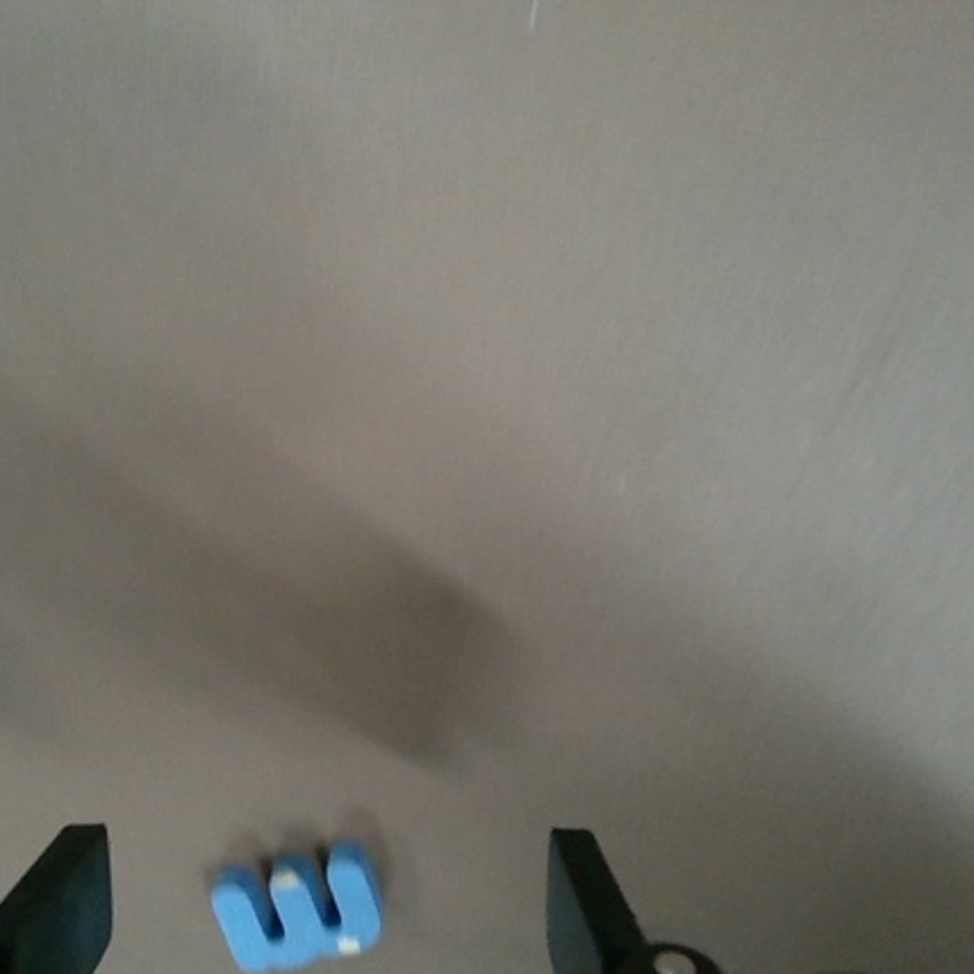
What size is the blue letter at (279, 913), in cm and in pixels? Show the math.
Actual size ~ 3.8 cm
Edge pixels: (218, 927), (380, 891)
Size in pixels = sqrt((380 - 218)**2 + (927 - 891)**2) = 166 px
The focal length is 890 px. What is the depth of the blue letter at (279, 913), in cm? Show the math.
Distance = focal length * actual size / size in pixels = 890 * 3.8 / 166 = 20.4 cm
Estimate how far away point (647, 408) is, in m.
0.168
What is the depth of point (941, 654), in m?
0.179
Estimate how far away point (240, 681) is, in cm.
18.9
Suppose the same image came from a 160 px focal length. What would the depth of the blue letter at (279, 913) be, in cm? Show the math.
Distance = focal length * actual size / size in pixels = 160 * 3.8 / 166 = 3.7 cm
